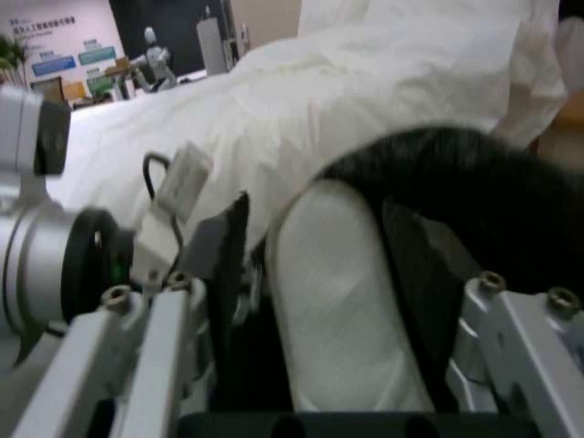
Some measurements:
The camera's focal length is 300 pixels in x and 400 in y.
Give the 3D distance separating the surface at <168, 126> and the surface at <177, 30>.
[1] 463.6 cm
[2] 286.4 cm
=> 1
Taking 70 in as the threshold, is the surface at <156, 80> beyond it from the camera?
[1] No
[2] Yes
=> 2
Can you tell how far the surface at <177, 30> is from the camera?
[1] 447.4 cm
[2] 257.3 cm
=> 1
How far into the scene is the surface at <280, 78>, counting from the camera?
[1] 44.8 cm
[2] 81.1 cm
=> 2
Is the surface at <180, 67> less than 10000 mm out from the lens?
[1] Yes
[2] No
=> 1
